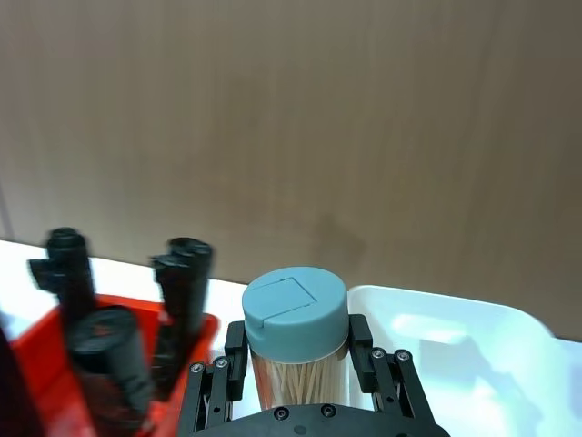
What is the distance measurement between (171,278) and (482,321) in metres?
0.32

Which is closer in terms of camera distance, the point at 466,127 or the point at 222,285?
the point at 466,127

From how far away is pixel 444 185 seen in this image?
447mm

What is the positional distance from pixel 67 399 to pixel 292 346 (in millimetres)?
345

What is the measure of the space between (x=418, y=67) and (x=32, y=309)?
1.889 ft

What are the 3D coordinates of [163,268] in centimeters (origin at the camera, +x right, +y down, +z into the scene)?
(-11.4, 4.4, 32.3)

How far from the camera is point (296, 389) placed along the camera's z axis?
0.464ft

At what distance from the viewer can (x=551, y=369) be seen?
1.064ft

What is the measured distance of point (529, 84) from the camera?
38.4 cm

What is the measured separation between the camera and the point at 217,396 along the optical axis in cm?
12.7

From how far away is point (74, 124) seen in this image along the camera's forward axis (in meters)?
0.51

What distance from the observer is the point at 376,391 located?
0.13 metres

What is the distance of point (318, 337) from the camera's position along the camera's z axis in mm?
136

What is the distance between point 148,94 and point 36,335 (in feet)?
1.02

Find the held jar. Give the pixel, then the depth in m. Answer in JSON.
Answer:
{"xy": [296, 314], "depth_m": 0.138}

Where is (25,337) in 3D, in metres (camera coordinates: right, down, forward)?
(-0.253, 0.113, 0.339)

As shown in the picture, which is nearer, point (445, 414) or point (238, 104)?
point (445, 414)

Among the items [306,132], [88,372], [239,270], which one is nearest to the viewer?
[88,372]
